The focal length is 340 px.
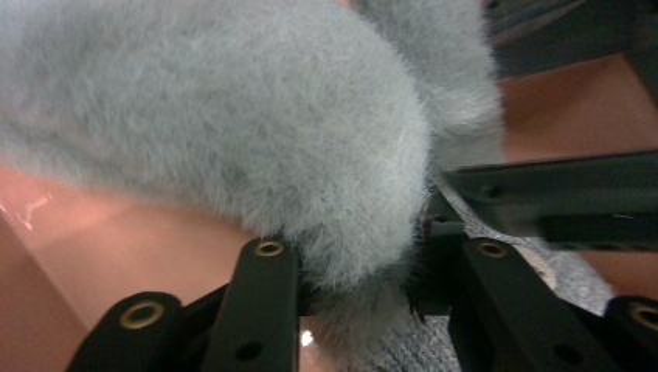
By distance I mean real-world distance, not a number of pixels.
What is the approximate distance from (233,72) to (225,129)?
15 mm

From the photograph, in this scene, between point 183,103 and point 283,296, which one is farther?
point 183,103

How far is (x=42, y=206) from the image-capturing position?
0.358 ft

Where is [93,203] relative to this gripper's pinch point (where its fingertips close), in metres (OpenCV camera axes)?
(-0.092, -0.001, 0.004)

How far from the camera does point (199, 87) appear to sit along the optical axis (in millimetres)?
88

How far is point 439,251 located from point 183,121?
73 mm

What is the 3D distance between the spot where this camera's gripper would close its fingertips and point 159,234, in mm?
71

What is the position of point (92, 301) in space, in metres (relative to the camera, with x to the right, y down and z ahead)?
(-0.074, 0.036, 0.104)

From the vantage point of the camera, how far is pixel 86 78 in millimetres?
88

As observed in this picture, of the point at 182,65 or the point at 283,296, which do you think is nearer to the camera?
the point at 283,296

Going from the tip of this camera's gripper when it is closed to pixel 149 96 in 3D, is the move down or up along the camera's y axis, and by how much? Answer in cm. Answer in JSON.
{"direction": "up", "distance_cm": 3.1}

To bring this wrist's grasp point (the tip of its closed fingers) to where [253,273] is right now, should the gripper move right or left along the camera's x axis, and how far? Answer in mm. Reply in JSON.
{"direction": "left", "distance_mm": 25}

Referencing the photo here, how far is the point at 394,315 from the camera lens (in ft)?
0.279

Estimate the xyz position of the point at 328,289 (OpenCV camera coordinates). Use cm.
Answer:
(0.0, 2.5, 8.2)

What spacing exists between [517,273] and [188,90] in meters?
0.089

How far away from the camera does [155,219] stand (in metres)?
0.122

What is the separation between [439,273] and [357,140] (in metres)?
0.039

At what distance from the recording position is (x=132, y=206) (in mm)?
120

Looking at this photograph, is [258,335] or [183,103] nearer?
[258,335]

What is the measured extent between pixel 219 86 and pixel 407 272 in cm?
6.8

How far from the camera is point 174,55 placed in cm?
8.9

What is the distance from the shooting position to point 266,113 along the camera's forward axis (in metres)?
0.086

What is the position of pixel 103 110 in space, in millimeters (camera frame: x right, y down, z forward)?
(-59, -20, 87)

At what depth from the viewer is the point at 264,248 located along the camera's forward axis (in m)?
0.081
